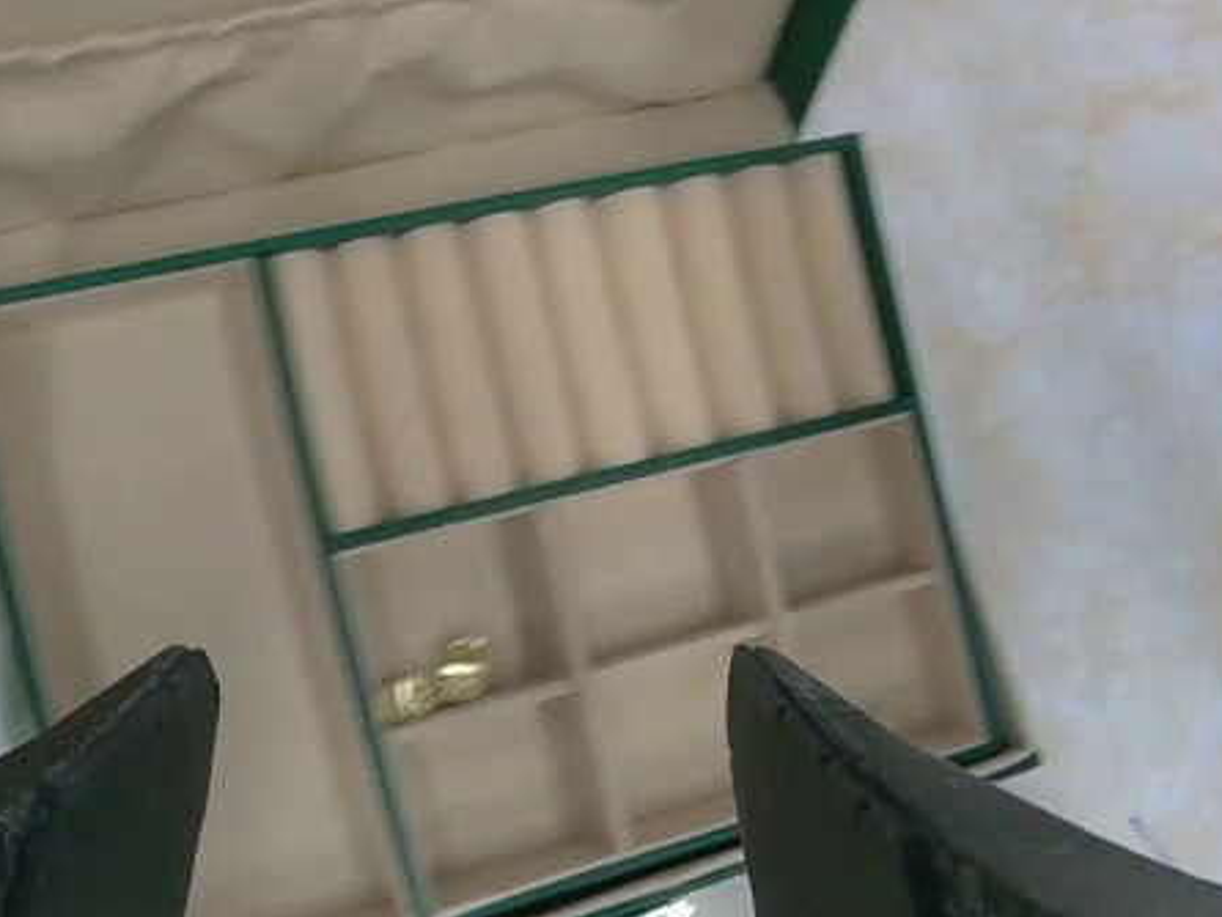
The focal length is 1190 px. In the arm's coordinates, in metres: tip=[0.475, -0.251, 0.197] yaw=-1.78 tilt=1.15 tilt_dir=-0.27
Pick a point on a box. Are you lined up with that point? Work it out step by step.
Box: pixel (385, 264)
Spot straight below the gripper: (398, 758)
Gap right in the image ~ -0.006 m
Gap up in the image ~ 0.104 m
Image right, in the arm's axes = (cos(yaw), sin(yaw)) = (cos(-1.78), sin(-1.78)) = (-0.208, -0.978)
Image up, in the arm's axes = (-sin(yaw), cos(yaw)) = (0.978, -0.208)
Move = gap right * image right + gap up * image up = -0.006 * (-0.208, -0.978) + 0.104 * (0.978, -0.208) = (0.103, -0.016) m
Target = tip + move = (0.475, -0.251) + (0.103, -0.016) = (0.578, -0.267) m
Length of the move = sqrt(0.103**2 + (-0.016)**2) = 0.104 m
Lined up (within 0.02 m)? 0.104 >= 0.02, so no
